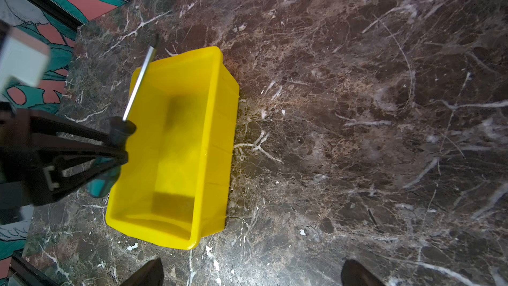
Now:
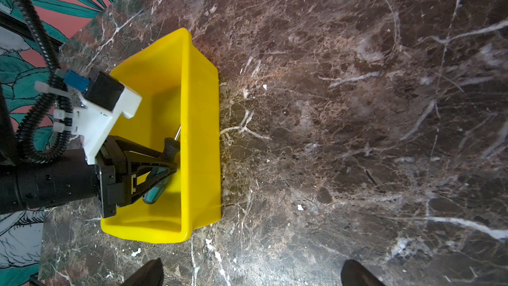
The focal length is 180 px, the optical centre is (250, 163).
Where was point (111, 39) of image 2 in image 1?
[135, 32]
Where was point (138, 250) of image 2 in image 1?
[135, 245]
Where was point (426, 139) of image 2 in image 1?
[426, 191]
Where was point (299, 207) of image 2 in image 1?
[302, 232]
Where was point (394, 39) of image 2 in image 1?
[408, 95]
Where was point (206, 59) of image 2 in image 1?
[230, 76]
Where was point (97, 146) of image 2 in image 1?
moved
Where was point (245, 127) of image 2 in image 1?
[259, 146]
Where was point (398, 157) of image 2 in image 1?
[399, 202]
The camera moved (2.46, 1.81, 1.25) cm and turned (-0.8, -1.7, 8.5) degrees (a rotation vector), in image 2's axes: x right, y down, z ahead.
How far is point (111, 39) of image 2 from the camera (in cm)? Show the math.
Match in image 1: (135, 32)
Lens distortion: small, but non-square pixels can throw off triangulation
Estimated depth ≈ 45.9 cm
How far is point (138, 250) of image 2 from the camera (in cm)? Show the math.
Match in image 1: (135, 245)
Lens distortion: small, but non-square pixels can throw off triangulation
Estimated depth ≈ 33.7 cm
